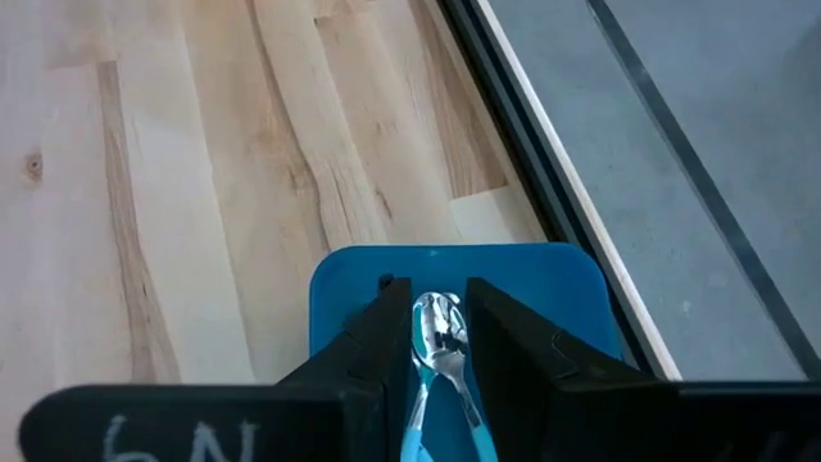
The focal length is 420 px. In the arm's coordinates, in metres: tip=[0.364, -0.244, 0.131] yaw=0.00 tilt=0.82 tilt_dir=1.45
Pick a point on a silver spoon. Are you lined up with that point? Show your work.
Silver spoon: pixel (440, 340)
Where the gripper would land, going straight down: (398, 366)
Gap right in the picture ≈ 0.019 m
Gap up in the picture ≈ 0.010 m
Picture right, in the arm's axes = (cos(yaw), sin(yaw)) = (cos(0.00), sin(0.00)) = (1.000, 0.000)
Picture up, in the arm's axes = (-sin(yaw), cos(yaw)) = (0.000, 1.000)
Move = gap right × picture right + gap up × picture up = 0.019 × (1.000, 0.000) + 0.010 × (0.000, 1.000) = (0.019, 0.010) m
Target = tip + move = (0.364, -0.244) + (0.019, 0.010) = (0.383, -0.234) m
Length of the move = √(0.019² + 0.010²) = 0.021 m
Lined up (within 0.02 m)? 0.021 ≥ 0.02, so no
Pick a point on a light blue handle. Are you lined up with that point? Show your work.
Light blue handle: pixel (480, 440)
Where the gripper would land, going straight down: (398, 366)
Gap right in the picture ≈ 0.041 m
Gap up in the picture ≈ -0.036 m
Picture right, in the arm's axes = (cos(yaw), sin(yaw)) = (cos(0.00), sin(0.00)) = (1.000, 0.000)
Picture up, in the arm's axes = (-sin(yaw), cos(yaw)) = (0.000, 1.000)
Move = gap right × picture right + gap up × picture up = 0.041 × (1.000, 0.000) + (-0.036) × (0.000, 1.000) = (0.041, -0.036) m
Target = tip + move = (0.364, -0.244) + (0.041, -0.036) = (0.405, -0.280) m
Length of the move = √(0.041² + (-0.036)²) = 0.055 m
Lined up (within 0.02 m)? 0.055 ≥ 0.02, so no
